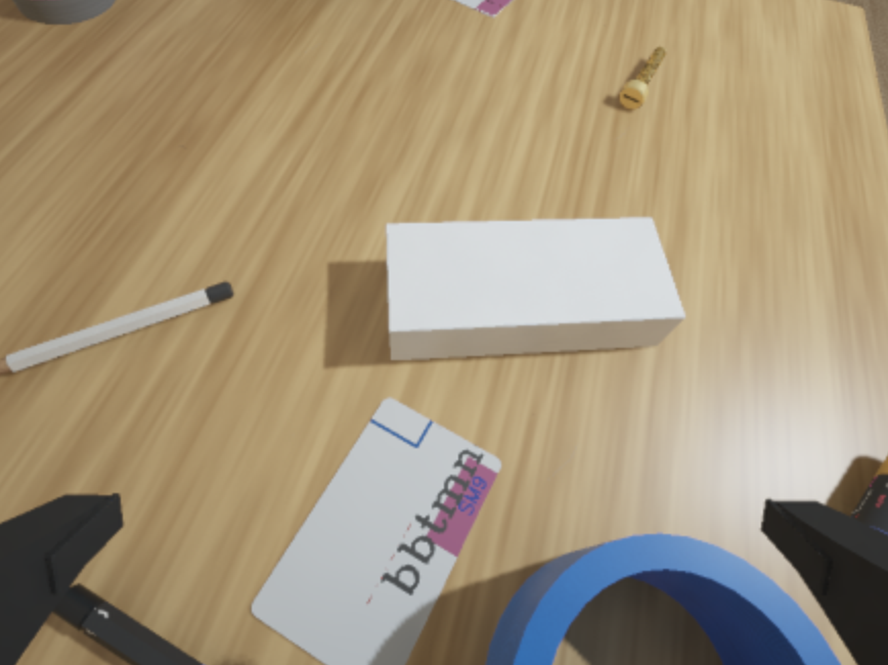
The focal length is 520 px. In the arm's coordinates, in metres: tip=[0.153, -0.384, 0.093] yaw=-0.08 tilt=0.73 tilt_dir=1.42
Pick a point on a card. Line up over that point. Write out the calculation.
Card: at (379, 547)
Where the gripper would land if it went straight down: (427, 554)
Offset right in the picture ~ -0.017 m
Offset up in the picture ~ 0.002 m
Picture right, in the arm's axes = (cos(yaw), sin(yaw)) = (cos(-0.08), sin(-0.08)) = (0.997, -0.080)
Picture up, in the arm's axes = (-sin(yaw), cos(yaw)) = (0.080, 0.997)
Move = offset right * picture right + offset up * picture up = -0.017 * (0.997, -0.080) + 0.002 * (0.080, 0.997) = (-0.017, 0.003) m
Goal = tip + move = (0.153, -0.384) + (-0.017, 0.003) = (0.136, -0.381) m
Distance to move = sqrt((-0.017)**2 + 0.003**2) = 0.017 m
Lined up before the move (within 0.02 m)? 0.017 < 0.02, so yes
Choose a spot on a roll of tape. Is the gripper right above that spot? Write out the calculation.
Roll of tape: at (743, 629)
Where the gripper would land if it went straight down: (427, 554)
Offset right in the picture ~ 0.097 m
Offset up in the picture ~ -0.021 m
Picture right, in the arm's axes = (cos(yaw), sin(yaw)) = (cos(-0.08), sin(-0.08)) = (0.997, -0.080)
Picture up, in the arm's axes = (-sin(yaw), cos(yaw)) = (0.080, 0.997)
Move = offset right * picture right + offset up * picture up = 0.097 * (0.997, -0.080) + (-0.021) * (0.080, 0.997) = (0.095, -0.029) m
Goal = tip + move = (0.153, -0.384) + (0.095, -0.029) = (0.248, -0.413) m
Distance to move = sqrt(0.095**2 + (-0.029)**2) = 0.099 m
Lined up (within 0.02 m)? 0.099 >= 0.02, so no
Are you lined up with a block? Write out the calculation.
Block: at (526, 287)
Where the gripper would land if it went straight down: (427, 554)
Offset right in the picture ~ 0.036 m
Offset up in the picture ~ 0.096 m
Picture right, in the arm's axes = (cos(yaw), sin(yaw)) = (cos(-0.08), sin(-0.08)) = (0.997, -0.080)
Picture up, in the arm's axes = (-sin(yaw), cos(yaw)) = (0.080, 0.997)
Move = offset right * picture right + offset up * picture up = 0.036 * (0.997, -0.080) + 0.096 * (0.080, 0.997) = (0.044, 0.093) m
Goal = tip + move = (0.153, -0.384) + (0.044, 0.093) = (0.197, -0.291) m
Distance to move = sqrt(0.044**2 + 0.093**2) = 0.103 m
Lined up (within 0.02 m)? 0.103 >= 0.02, so no
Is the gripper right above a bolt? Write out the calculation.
Bolt: at (637, 89)
Where the gripper would land if it went straight down: (427, 554)
Offset right in the picture ~ 0.114 m
Offset up in the picture ~ 0.242 m
Picture right, in the arm's axes = (cos(yaw), sin(yaw)) = (cos(-0.08), sin(-0.08)) = (0.997, -0.080)
Picture up, in the arm's axes = (-sin(yaw), cos(yaw)) = (0.080, 0.997)
Move = offset right * picture right + offset up * picture up = 0.114 * (0.997, -0.080) + 0.242 * (0.080, 0.997) = (0.133, 0.232) m
Goal = tip + move = (0.153, -0.384) + (0.133, 0.232) = (0.286, -0.152) m
Distance to move = sqrt(0.133**2 + 0.232**2) = 0.267 m
Lined up (within 0.02 m)? 0.267 >= 0.02, so no
